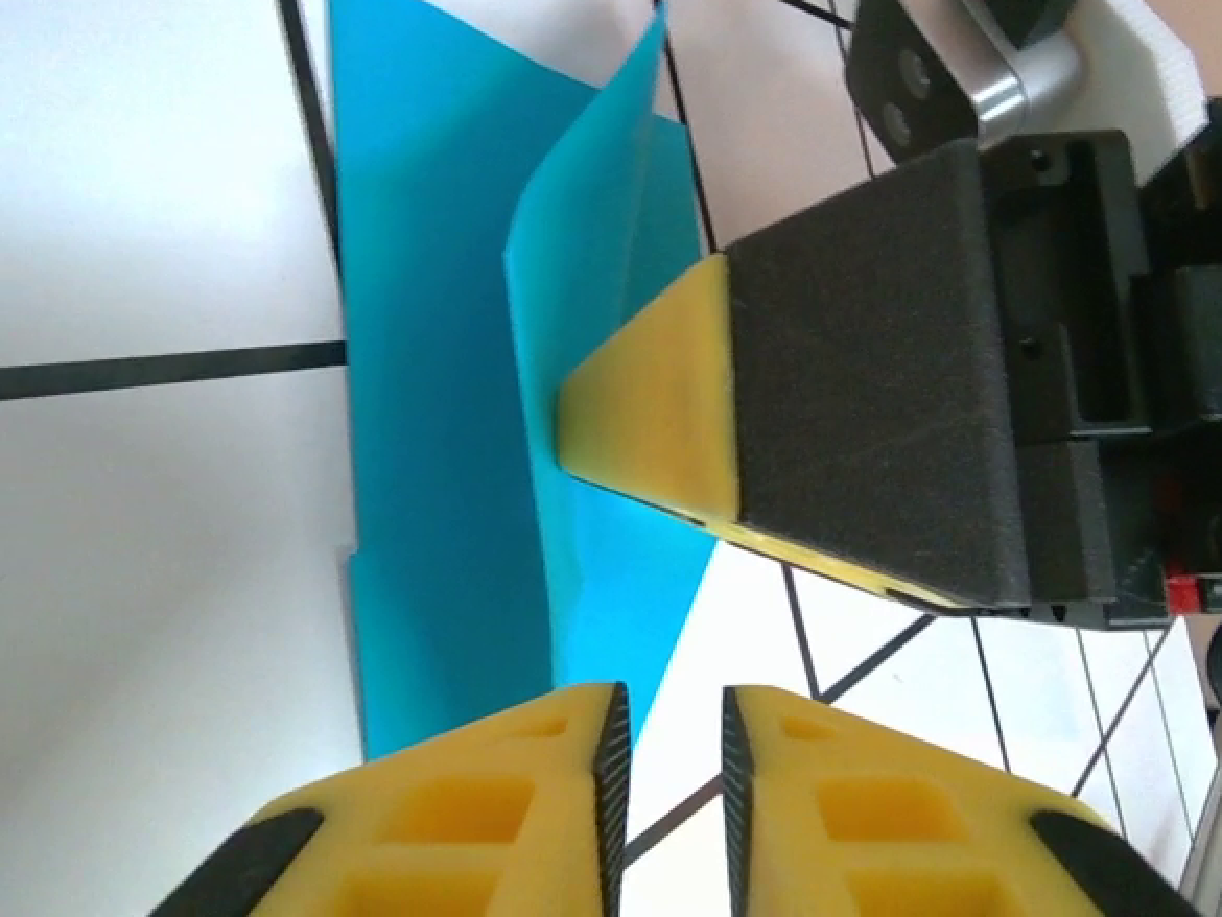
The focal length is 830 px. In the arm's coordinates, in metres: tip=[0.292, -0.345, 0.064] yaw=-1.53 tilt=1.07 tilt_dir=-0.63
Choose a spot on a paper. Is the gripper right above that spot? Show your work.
Paper: at (512, 581)
Where the gripper would land: (416, 706)
Gap right in the picture ≈ 0.017 m
Gap up in the picture ≈ 0.020 m
Picture right, in the arm's axes = (cos(yaw), sin(yaw)) = (cos(-1.53), sin(-1.53)) = (0.041, -0.999)
Picture up, in the arm's axes = (-sin(yaw), cos(yaw)) = (0.999, 0.041)
Move = gap right × picture right + gap up × picture up = 0.017 × (0.041, -0.999) + 0.020 × (0.999, 0.041) = (0.021, -0.016) m
New position = tip + move = (0.292, -0.345) + (0.021, -0.016) = (0.313, -0.361) m
Distance to move = √(0.021² + (-0.016)²) = 0.026 m
Lined up (within 0.02 m)? 0.026 ≥ 0.02, so no
